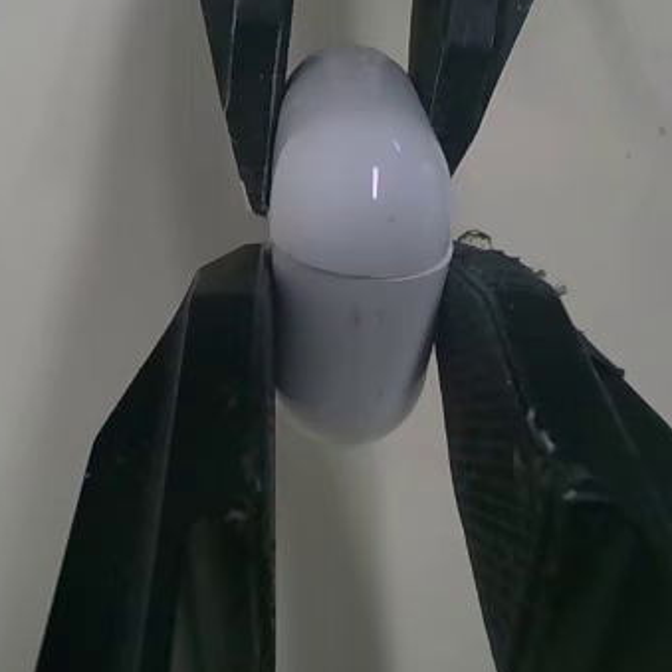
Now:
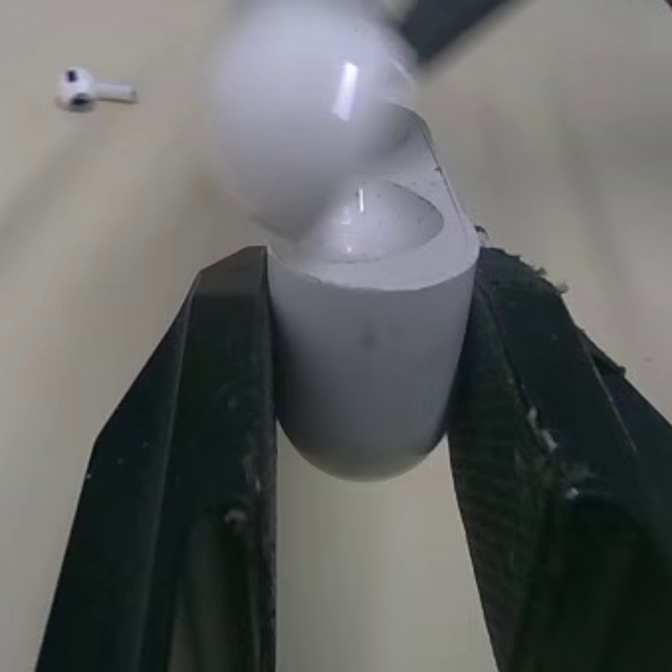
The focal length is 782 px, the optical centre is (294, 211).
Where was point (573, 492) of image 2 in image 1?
on the gripper
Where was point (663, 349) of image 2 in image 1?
[631, 124]
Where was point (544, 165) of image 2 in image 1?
out of view
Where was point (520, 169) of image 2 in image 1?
out of view
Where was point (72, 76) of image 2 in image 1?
out of view
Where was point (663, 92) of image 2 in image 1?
out of view
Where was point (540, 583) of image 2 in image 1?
on the gripper
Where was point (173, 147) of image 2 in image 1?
out of view
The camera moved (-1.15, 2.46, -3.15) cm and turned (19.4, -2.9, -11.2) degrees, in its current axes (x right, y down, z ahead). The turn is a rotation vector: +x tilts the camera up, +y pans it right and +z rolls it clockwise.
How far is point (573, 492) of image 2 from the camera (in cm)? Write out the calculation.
Match in image 1: it moves with the camera, so can't triangulate
Depth ≈ 5.9 cm
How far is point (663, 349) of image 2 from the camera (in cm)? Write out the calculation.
Match in image 1: (631, 124)
Lens distortion: small
Corrected for the turn = (631, 124) rotated by (-19.4, 2.9, 11.2) degrees = (676, 468)
Disparity in y = 468 - 349 = 119 px
Pixels from centre = 468 - 211 = 257 px
Depth = (focal length * move down - pixels from centre * move ahead) / disparity = (782 * 2.46 - 257 * (-3.15)) / 119 = (1923.72 - (-809.55)) / 119 = 2733.27 / 119 = 23.0 cm
